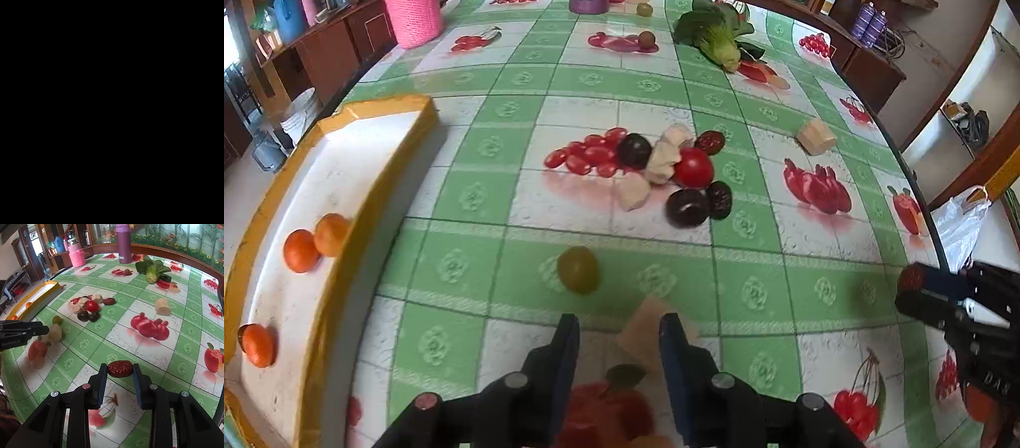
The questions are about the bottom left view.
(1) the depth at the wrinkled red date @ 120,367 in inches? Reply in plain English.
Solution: It's roughly 4.3 inches from the lens.
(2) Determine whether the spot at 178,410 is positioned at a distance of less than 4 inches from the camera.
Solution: Yep.
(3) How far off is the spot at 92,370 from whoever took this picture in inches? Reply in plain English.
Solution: Around 7.2 inches.
